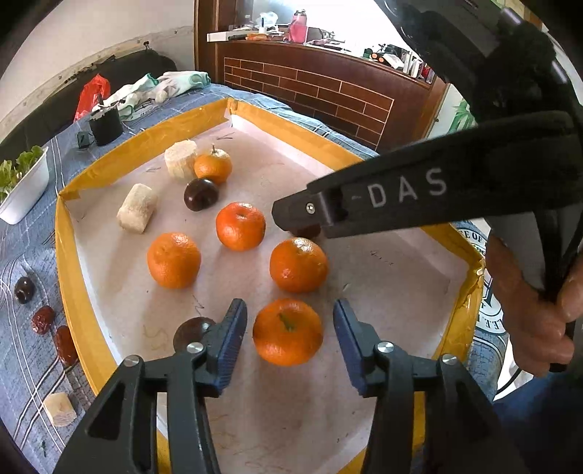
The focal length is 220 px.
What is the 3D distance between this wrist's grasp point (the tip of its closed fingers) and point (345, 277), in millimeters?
46

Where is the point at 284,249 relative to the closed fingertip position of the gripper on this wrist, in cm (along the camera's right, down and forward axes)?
(-0.4, -3.2, 0.1)

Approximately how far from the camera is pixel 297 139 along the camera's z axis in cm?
19.8

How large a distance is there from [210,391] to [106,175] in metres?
0.232

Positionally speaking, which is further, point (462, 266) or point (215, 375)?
point (462, 266)

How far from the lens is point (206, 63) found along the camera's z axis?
104.5cm

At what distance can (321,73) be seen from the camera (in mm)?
672

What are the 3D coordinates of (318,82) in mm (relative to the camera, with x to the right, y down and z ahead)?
(109, -640, 707)

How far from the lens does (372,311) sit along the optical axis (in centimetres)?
14.0

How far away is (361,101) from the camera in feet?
2.223

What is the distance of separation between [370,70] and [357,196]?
83.2 cm

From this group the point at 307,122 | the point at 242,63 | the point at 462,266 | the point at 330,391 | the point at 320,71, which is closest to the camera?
the point at 330,391

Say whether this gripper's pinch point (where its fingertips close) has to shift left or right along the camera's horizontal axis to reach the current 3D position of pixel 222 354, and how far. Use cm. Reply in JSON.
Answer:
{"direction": "left", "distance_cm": 2.6}

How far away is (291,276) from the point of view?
127mm

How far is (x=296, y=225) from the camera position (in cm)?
12.4

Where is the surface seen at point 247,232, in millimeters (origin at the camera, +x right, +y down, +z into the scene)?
(-27, -8, 141)

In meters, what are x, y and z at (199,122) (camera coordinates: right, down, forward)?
(-0.108, -0.146, 0.220)

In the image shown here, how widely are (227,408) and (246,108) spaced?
27.5 centimetres

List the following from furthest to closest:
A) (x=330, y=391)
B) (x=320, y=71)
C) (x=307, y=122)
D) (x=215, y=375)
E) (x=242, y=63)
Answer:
(x=242, y=63) > (x=320, y=71) > (x=307, y=122) > (x=330, y=391) > (x=215, y=375)

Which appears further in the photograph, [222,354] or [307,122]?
[307,122]

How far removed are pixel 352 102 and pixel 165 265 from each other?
859 millimetres

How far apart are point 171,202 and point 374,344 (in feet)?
0.617

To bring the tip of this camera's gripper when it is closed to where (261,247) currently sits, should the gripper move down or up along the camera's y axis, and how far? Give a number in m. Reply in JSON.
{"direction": "up", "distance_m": 0.033}

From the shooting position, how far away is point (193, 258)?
0.131 meters

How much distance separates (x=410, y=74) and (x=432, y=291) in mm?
750

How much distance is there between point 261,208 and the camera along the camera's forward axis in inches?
7.14

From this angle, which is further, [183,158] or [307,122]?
[307,122]
